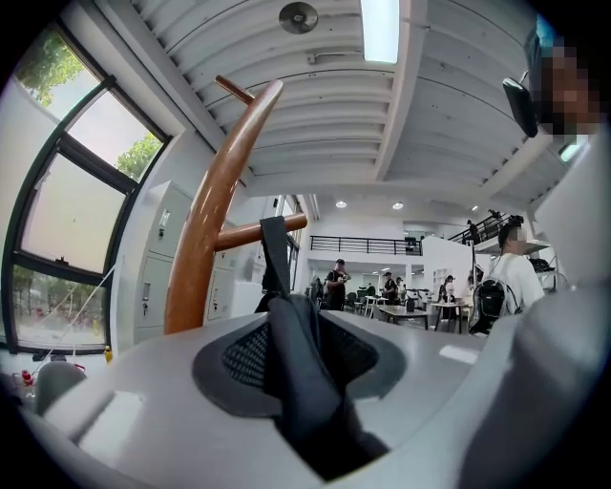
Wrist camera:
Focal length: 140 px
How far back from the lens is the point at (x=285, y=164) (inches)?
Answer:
73.5 inches
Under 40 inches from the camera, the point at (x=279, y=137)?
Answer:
No
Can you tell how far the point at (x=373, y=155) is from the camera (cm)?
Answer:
150.1 centimeters
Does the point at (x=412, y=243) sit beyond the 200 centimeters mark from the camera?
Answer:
Yes
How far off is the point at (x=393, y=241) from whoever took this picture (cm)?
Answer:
546.6 centimeters
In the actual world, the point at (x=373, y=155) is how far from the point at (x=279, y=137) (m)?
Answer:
1.153 meters
